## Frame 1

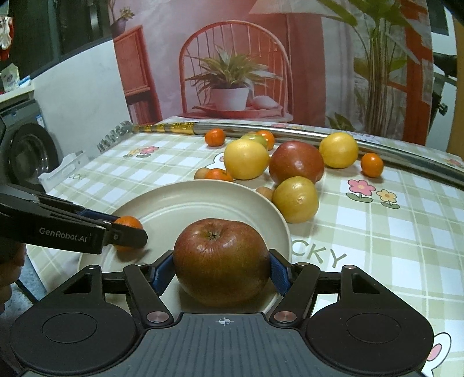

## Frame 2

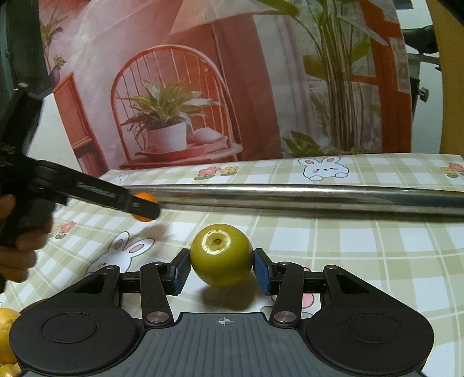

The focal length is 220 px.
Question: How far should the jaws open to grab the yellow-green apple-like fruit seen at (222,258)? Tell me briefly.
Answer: Maybe 39 mm.

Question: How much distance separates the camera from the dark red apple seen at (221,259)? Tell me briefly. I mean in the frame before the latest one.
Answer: Approximately 111 mm.

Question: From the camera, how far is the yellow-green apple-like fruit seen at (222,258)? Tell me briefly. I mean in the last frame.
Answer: 125 mm, roughly.

